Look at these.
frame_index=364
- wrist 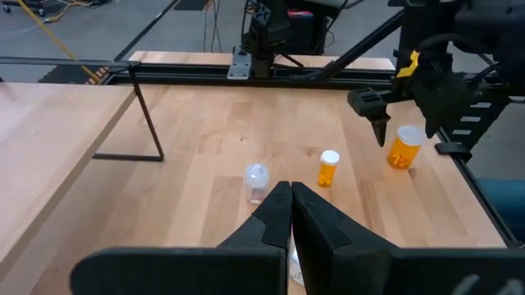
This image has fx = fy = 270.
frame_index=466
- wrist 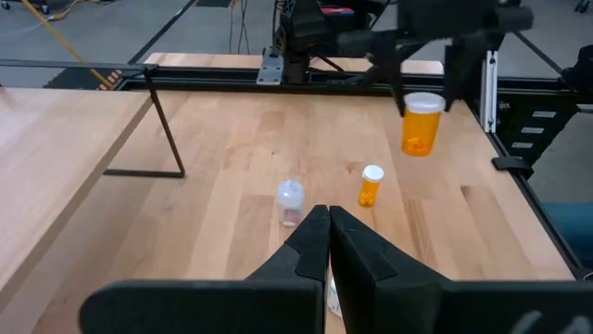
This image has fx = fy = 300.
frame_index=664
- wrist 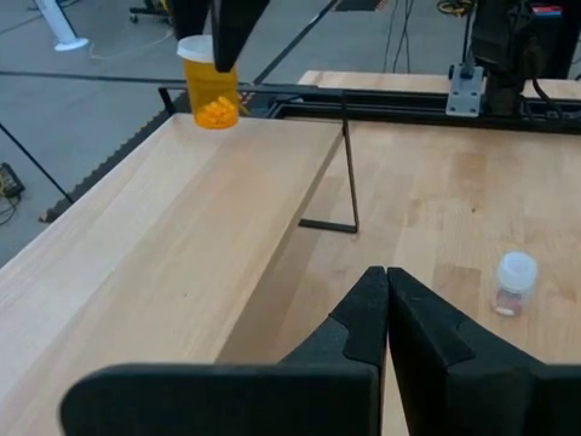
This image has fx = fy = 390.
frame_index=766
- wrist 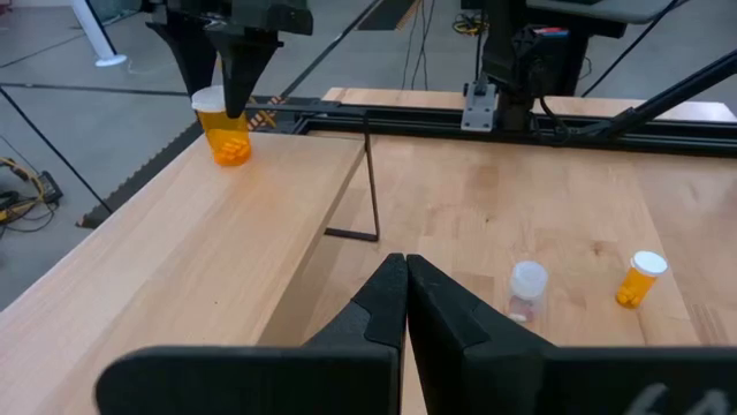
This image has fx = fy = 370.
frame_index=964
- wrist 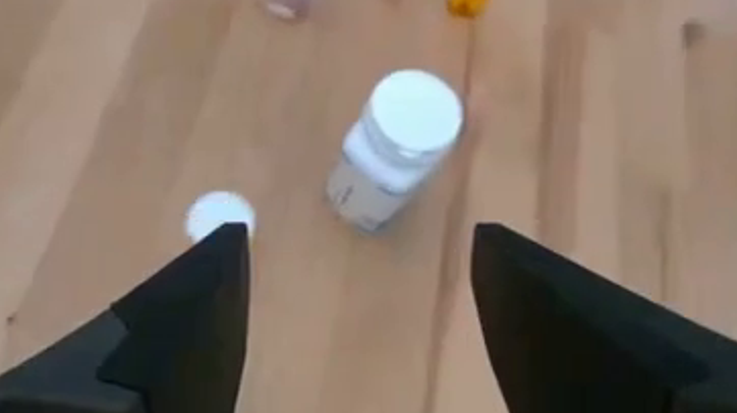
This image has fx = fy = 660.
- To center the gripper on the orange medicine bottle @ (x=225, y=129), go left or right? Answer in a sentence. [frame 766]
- For alignment with the orange medicine bottle @ (x=225, y=129), the direction of travel is left.
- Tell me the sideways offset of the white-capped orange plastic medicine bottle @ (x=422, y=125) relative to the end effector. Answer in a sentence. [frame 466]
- The sideways correction needed to align the end effector with the white-capped orange plastic medicine bottle @ (x=422, y=125) is 13.1 centimetres to the right.
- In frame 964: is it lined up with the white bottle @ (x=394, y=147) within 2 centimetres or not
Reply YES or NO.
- NO
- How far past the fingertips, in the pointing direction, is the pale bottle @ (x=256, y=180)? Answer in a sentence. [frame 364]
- The along-axis distance from the fingertips to the pale bottle @ (x=256, y=180) works out to 23.9 centimetres.
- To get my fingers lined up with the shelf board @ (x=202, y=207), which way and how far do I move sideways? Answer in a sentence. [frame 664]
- The lateral offset of the shelf board @ (x=202, y=207) from the gripper fingertips is 12.7 centimetres to the left.
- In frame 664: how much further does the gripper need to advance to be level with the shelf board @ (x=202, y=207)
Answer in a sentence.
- The approach depth from the fingertips to the shelf board @ (x=202, y=207) is about 19.6 centimetres.
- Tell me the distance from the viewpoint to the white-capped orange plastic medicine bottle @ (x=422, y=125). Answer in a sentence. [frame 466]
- The estimated depth of the white-capped orange plastic medicine bottle @ (x=422, y=125) from the camera is 34.5 centimetres.
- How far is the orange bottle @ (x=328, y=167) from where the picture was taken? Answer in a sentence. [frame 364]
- The range from the camera to the orange bottle @ (x=328, y=167) is 39.4 centimetres.
